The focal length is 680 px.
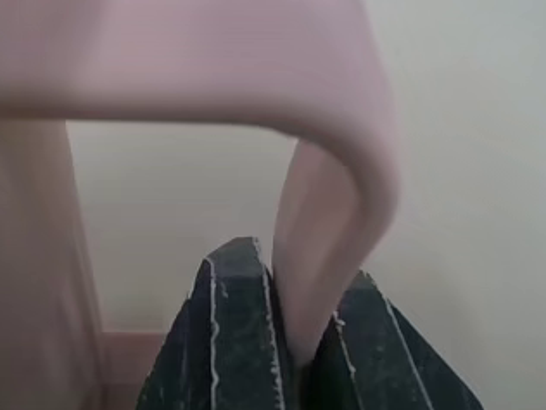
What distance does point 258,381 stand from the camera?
64 millimetres

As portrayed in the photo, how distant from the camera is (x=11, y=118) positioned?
58 mm

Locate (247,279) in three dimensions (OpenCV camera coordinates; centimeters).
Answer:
(-0.3, 0.8, 7.7)

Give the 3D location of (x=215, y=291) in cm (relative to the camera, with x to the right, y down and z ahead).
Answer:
(-0.6, 0.9, 7.5)

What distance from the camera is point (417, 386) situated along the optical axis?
6.6 centimetres

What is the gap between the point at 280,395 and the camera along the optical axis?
0.063 metres

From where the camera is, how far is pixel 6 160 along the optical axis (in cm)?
6.5

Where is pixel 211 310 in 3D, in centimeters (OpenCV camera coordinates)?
(-0.7, 1.1, 7.2)

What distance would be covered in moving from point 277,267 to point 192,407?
20 millimetres

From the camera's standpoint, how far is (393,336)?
0.230ft

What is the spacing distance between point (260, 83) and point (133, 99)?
1.0 centimetres

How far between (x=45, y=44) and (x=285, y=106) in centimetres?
2.1

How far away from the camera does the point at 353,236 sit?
0.062 meters

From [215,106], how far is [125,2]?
1.4 centimetres

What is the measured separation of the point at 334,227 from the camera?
0.063 metres

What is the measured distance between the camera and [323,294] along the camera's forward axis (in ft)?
0.221
